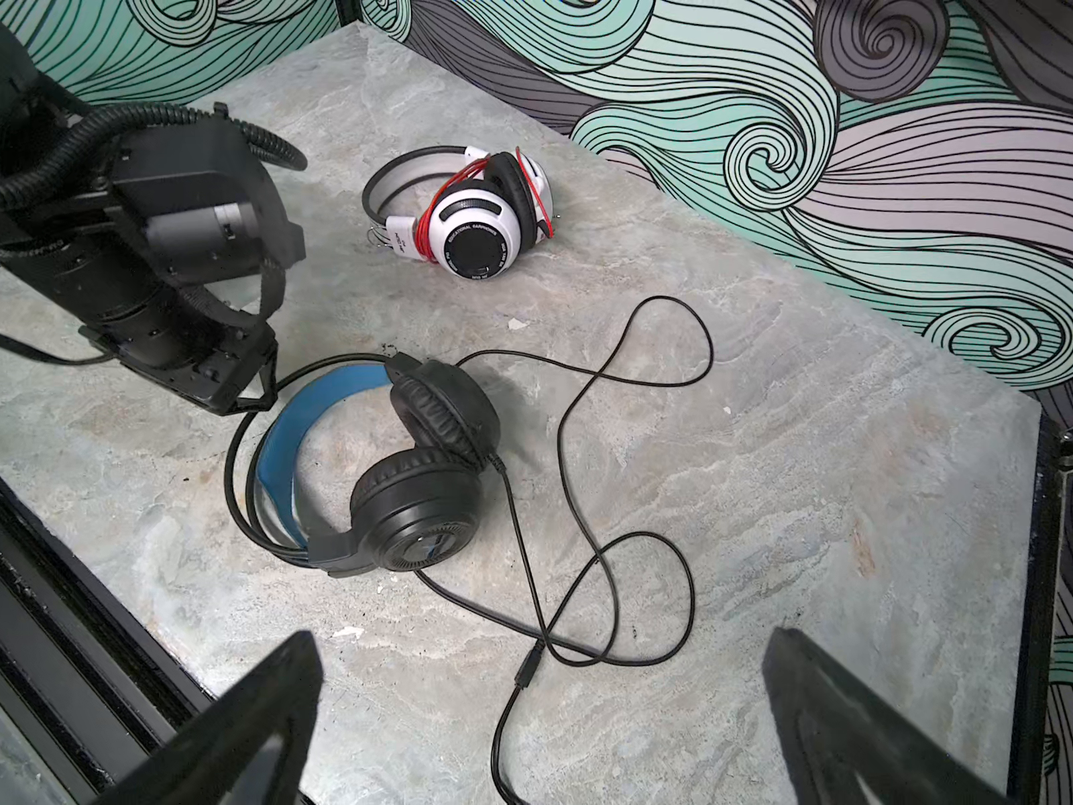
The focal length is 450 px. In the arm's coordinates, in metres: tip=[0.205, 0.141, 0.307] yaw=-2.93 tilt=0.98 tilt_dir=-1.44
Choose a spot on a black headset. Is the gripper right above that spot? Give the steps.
Black headset: at (418, 488)
Where the gripper would land: (493, 664)
Offset right in the picture ≈ -0.059 m
Offset up in the picture ≈ 0.098 m
Picture right, in the arm's axes = (cos(yaw), sin(yaw)) = (cos(-2.93), sin(-2.93)) = (-0.978, -0.210)
Picture up, in the arm's axes = (-sin(yaw), cos(yaw)) = (0.210, -0.978)
Move = offset right * picture right + offset up * picture up = -0.059 * (-0.978, -0.210) + 0.098 * (0.210, -0.978) = (0.078, -0.083) m
New position = tip + move = (0.205, 0.141) + (0.078, -0.083) = (0.283, 0.058) m
Distance to move = sqrt(0.078^2 + (-0.083)^2) = 0.114 m
Lined up (within 0.02 m)? 0.114 >= 0.02, so no
